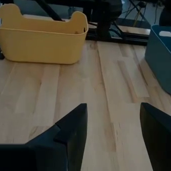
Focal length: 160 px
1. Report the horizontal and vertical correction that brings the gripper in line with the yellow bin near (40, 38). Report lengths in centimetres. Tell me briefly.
15.9 cm to the left and 0.9 cm up, roughly.
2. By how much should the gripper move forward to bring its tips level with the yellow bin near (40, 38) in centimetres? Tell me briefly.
Roughly 36.5 cm ahead of the tips.
